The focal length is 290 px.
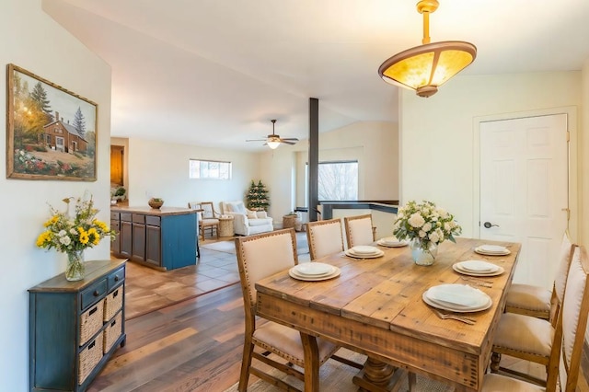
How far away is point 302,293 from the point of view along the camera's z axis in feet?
4.50

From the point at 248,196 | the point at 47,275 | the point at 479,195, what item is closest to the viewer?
the point at 47,275

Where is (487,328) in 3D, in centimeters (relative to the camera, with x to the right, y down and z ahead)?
(67, 46, 102)

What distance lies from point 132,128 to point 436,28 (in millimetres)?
6086

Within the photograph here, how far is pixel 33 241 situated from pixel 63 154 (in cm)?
65

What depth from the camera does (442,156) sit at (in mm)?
3340

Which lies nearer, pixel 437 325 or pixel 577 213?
pixel 437 325

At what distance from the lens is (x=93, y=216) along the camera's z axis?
220 centimetres

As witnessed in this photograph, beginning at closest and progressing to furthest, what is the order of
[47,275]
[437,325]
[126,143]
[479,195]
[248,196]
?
[437,325], [47,275], [479,195], [126,143], [248,196]

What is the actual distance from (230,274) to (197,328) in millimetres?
1650

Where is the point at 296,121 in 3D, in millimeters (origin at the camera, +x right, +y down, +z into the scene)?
(53, -1693, 6691)

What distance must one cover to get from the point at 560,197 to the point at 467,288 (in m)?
2.25

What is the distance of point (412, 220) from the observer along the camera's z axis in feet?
5.72

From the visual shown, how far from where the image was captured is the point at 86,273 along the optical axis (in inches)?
80.0

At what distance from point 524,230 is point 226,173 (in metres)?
7.69

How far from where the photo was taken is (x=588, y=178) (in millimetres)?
2471

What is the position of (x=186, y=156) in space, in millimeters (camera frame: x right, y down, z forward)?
(-2984, -1079, 8078)

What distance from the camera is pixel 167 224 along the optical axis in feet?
14.7

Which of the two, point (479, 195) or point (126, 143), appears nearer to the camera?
point (479, 195)

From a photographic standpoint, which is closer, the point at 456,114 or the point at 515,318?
the point at 515,318

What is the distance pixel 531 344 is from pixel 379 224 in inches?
127

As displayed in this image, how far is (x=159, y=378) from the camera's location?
6.48 feet

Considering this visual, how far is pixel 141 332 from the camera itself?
2605mm
